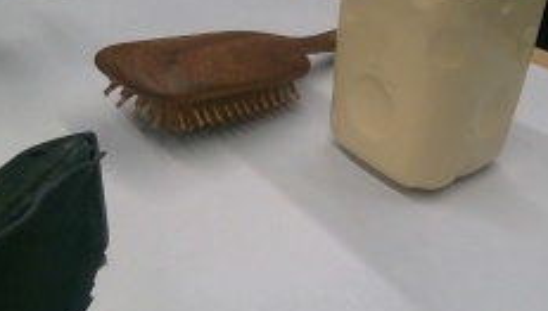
(1) What's the camera depth reading for pixel (257, 293)? Report lengths in cm.
Solution: 21.4cm or so.
(2) The hairbrush near (205, 79) is less than 10cm from camera, true?
Solution: no
(3) Are the camera and the cup near (430, 60) separated by more than 9.7cm?
Solution: yes
(4) What's the depth of pixel (496, 15) in this frame? Report lengths in cm.
Solution: That's 21.6cm.
(5) How far does pixel (27, 252) lie from the point of view of this shot? Report lengths in cm.
Solution: Depth: 7.0cm.
(6) Q: distance between pixel (27, 252) and the cup near (430, 60)? Report lengths in cm.
Solution: About 19.3cm.
(7) Report the depth value at pixel (333, 295). Report lengths in cm.
Solution: Somewhere near 21.4cm.
(8) Which lies at the greater depth: pixel (371, 212) or pixel (112, 269)?
Solution: Pixel (371, 212).
